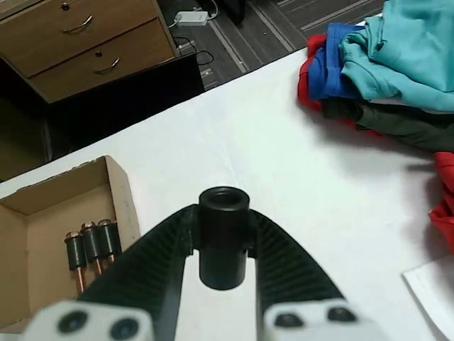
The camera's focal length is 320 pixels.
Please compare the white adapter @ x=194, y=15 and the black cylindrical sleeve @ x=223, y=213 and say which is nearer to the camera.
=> The black cylindrical sleeve
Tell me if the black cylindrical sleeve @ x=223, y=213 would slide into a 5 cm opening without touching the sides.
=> Yes
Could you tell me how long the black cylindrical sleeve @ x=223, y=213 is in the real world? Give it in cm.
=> 4.4 cm
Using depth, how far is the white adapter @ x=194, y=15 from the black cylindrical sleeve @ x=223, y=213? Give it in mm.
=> 1775 mm
